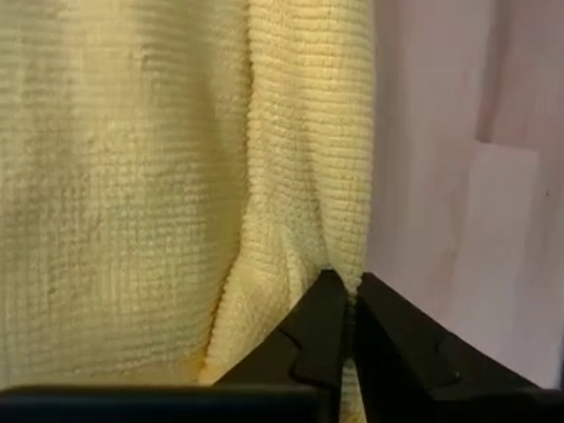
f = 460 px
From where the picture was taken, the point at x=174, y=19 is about 3.7 in away.
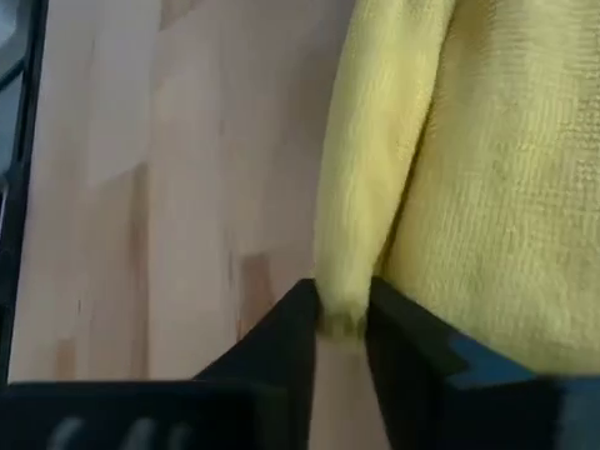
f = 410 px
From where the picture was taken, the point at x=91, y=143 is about 8.1 in away.
